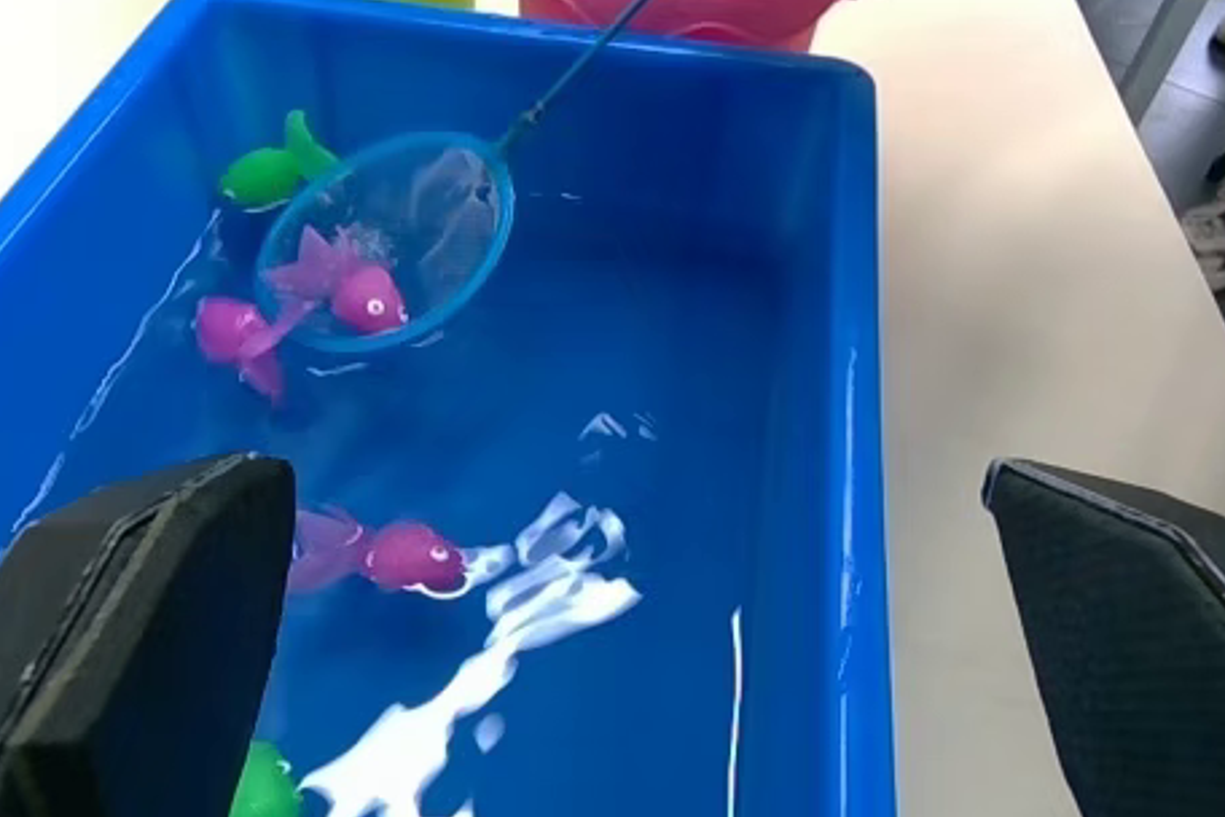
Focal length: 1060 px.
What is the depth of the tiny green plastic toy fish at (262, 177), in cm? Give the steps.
Actual size ≈ 2.7 cm
Opposite edges: (233, 200), (314, 138)
Apparent size = √((314 − 233)² + (200 − 138)²) = 102 px
Distance = focal length × actual size ÷ apparent size = 1060 × 2.7 ÷ 102 = 28.1 cm
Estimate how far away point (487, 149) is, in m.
0.27
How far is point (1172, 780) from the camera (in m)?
0.07
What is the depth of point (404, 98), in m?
0.28
